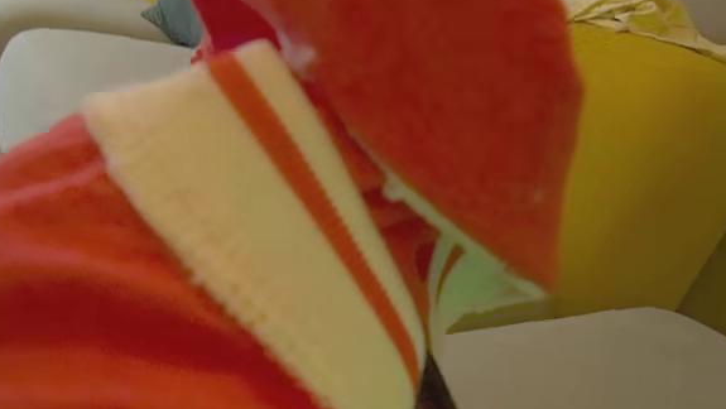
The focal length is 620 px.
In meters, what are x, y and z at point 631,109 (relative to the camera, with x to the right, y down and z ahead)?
(0.350, -0.122, 0.822)

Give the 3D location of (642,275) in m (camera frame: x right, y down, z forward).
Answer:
(0.389, 0.101, 0.860)

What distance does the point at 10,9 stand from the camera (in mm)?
1353

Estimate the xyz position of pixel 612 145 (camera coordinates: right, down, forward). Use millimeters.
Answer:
(328, -75, 826)

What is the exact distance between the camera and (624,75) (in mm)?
849

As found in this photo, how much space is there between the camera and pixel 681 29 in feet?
3.030

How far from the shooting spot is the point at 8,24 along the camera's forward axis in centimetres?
134.1

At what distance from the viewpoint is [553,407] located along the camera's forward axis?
50.1 cm

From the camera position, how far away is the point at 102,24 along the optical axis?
4.684 ft

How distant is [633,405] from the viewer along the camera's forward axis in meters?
0.541

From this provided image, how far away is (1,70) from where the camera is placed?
3.939 ft

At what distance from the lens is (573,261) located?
0.838 metres
